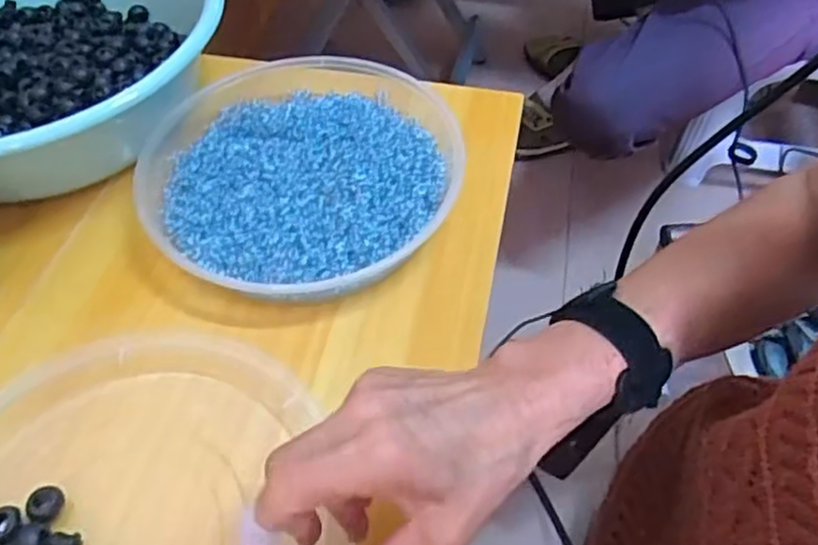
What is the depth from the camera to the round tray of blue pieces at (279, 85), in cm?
52.2
